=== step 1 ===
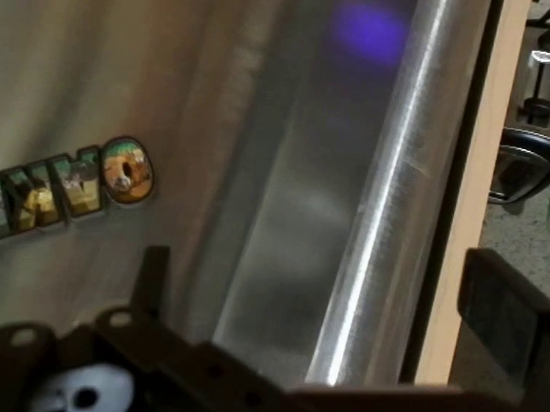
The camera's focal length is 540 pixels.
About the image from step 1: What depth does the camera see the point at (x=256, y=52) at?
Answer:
10.9 inches.
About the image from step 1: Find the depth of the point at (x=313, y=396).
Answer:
3.8 inches.
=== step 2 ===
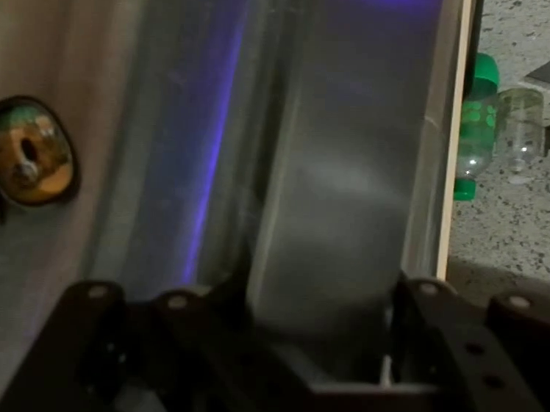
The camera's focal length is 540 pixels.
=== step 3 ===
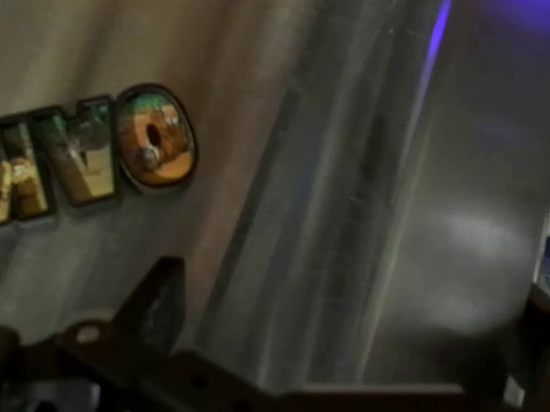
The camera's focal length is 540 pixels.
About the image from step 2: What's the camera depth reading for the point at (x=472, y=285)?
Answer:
44.3 inches.
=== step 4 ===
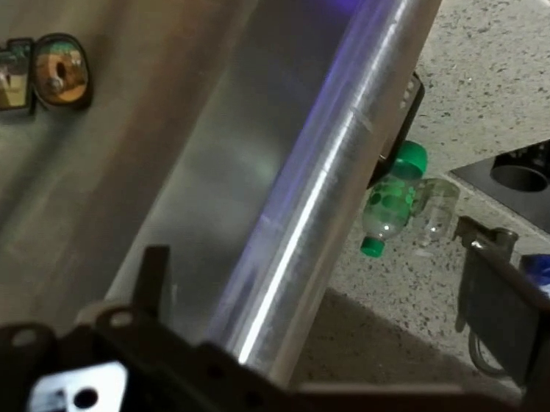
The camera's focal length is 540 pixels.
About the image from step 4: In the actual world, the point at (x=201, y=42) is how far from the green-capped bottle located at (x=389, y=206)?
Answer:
37.6 inches.
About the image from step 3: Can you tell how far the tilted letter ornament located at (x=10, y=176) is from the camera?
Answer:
6.3 inches.
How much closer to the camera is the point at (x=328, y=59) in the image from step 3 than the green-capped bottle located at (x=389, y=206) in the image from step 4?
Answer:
37.9 inches.
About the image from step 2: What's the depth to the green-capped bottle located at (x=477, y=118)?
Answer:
39.0 inches.
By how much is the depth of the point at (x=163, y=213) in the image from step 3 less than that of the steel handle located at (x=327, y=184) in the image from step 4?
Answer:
1.8 inches.
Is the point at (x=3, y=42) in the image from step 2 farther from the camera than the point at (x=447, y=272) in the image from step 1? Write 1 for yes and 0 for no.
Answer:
0
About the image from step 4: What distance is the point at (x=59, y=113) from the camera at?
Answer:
9.0 inches.
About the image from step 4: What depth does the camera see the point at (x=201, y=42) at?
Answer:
10.2 inches.
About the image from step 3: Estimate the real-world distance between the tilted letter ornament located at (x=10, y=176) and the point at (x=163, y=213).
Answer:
1.9 inches.
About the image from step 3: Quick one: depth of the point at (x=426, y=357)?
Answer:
5.0 inches.
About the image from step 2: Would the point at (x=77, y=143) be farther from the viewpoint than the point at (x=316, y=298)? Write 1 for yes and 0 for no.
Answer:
1
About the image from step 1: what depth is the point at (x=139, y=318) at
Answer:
4.5 inches.
